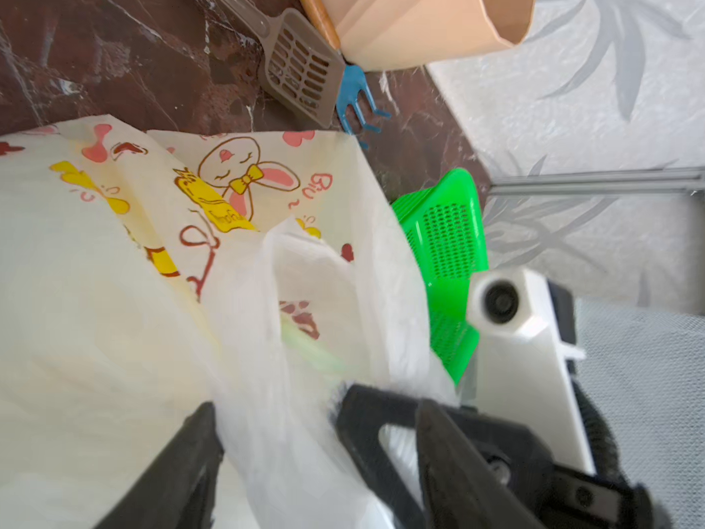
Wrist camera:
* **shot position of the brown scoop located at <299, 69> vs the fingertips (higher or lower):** higher
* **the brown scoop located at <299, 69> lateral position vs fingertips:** 0.7 inches left
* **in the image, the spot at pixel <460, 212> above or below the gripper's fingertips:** above
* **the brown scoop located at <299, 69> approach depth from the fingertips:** 14.2 inches
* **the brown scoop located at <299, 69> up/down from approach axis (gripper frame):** 2.6 inches up
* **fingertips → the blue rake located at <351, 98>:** 16.0 inches
